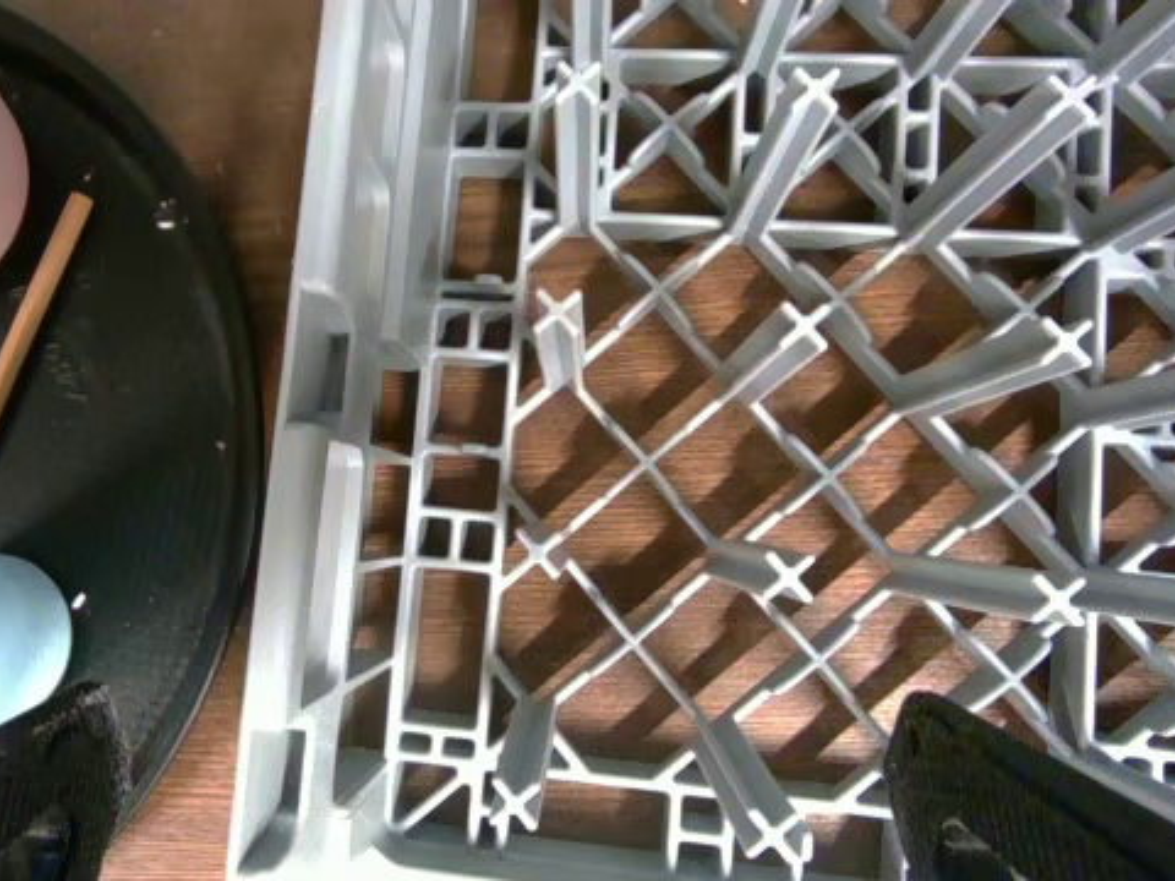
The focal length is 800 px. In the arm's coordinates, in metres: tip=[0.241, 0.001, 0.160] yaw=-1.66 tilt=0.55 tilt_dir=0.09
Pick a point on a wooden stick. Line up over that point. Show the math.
Wooden stick: at (74, 216)
Where the gripper would land: (551, 603)
Error right in the image ≈ -0.173 m
Error up in the image ≈ 0.136 m
Image right, in the arm's axes = (cos(yaw), sin(yaw)) = (cos(-1.66), sin(-1.66)) = (-0.089, -0.996)
Image up, in the arm's axes = (-sin(yaw), cos(yaw)) = (0.996, -0.089)
Move = error right × image right + error up × image up = -0.173 × (-0.089, -0.996) + 0.136 × (0.996, -0.089) = (0.151, 0.160) m
New position = tip + move = (0.241, 0.001) + (0.151, 0.160) = (0.392, 0.161) m
Distance to move = √(0.151² + 0.160²) = 0.220 m
Lined up already (within 0.02 m)? 0.220 ≥ 0.02, so no
